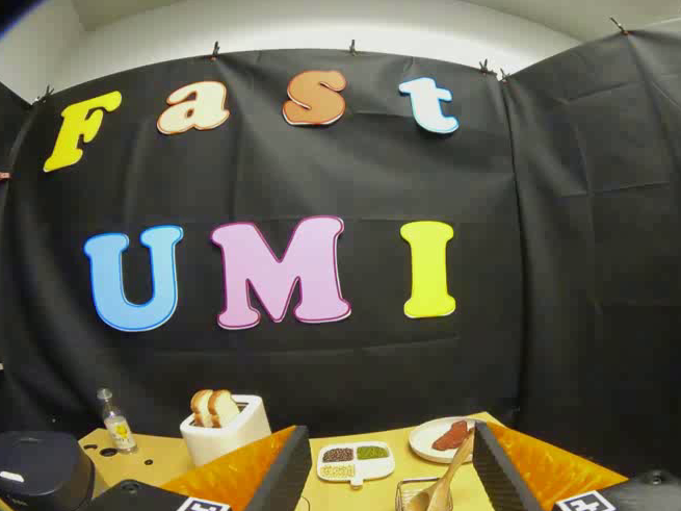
Is the point at (359,385) set back farther from the camera than the plate at pixel (426,442)? (Y/N)
Y
The point at (637,365) — depth?
24.4 inches or so.
What's the depth of the point at (588,238) in this frame?
The point at (588,238) sits about 33.5 inches away.
Estimate how far from the lens the point at (648,212) is.
Looks like 26.3 inches.
